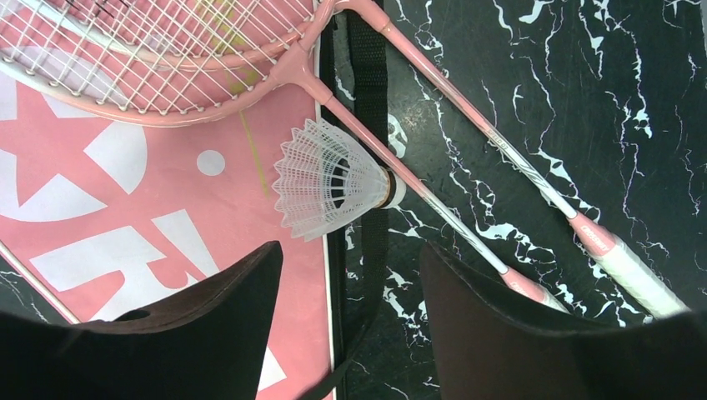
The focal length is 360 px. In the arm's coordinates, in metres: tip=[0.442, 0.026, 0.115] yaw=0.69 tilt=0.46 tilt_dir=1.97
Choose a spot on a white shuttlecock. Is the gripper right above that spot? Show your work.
White shuttlecock: at (334, 183)
Spot straight below the gripper: (334, 184)
Offset right in the picture ≈ 0.001 m
Offset up in the picture ≈ 0.001 m
Picture right, in the arm's axes = (cos(yaw), sin(yaw)) = (cos(0.69), sin(0.69)) = (0.771, 0.637)
Picture up, in the arm's axes = (-sin(yaw), cos(yaw)) = (-0.637, 0.771)
Move = offset right · picture right + offset up · picture up = 0.001 · (0.771, 0.637) + 0.001 · (-0.637, 0.771) = (0.000, 0.001) m
Target = tip + move = (0.442, 0.026) + (0.000, 0.001) = (0.442, 0.027) m
Distance to move = √(0.000² + 0.001²) = 0.001 m
Lined up (within 0.02 m)? 0.001 < 0.02, so yes
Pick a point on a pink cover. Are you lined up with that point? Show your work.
Pink cover: at (136, 204)
Spot straight below the gripper: (334, 184)
Offset right in the picture ≈ -0.118 m
Offset up in the picture ≈ -0.009 m
Picture right, in the arm's axes = (cos(yaw), sin(yaw)) = (cos(0.69), sin(0.69)) = (0.771, 0.637)
Picture up, in the arm's axes = (-sin(yaw), cos(yaw)) = (-0.637, 0.771)
Move = offset right · picture right + offset up · picture up = -0.118 · (0.771, 0.637) + (-0.009) · (-0.637, 0.771) = (-0.085, -0.082) m
Target = tip + move = (0.442, 0.026) + (-0.085, -0.082) = (0.357, -0.056) m
Distance to move = √((-0.085)² + (-0.082)²) = 0.118 m
Lined up (within 0.02 m)? 0.118 ≥ 0.02, so no
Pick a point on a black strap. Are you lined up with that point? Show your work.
Black strap: at (367, 42)
Spot straight below the gripper: (334, 184)
Offset right in the picture ≈ 0.022 m
Offset up in the picture ≈ 0.079 m
Picture right, in the arm's axes = (cos(yaw), sin(yaw)) = (cos(0.69), sin(0.69)) = (0.771, 0.637)
Picture up, in the arm's axes = (-sin(yaw), cos(yaw)) = (-0.637, 0.771)
Move = offset right · picture right + offset up · picture up = 0.022 · (0.771, 0.637) + 0.079 · (-0.637, 0.771) = (-0.033, 0.075) m
Target = tip + move = (0.442, 0.026) + (-0.033, 0.075) = (0.409, 0.101) m
Distance to move = √((-0.033)² + 0.075²) = 0.082 m
Lined up (within 0.02 m)? 0.082 ≥ 0.02, so no
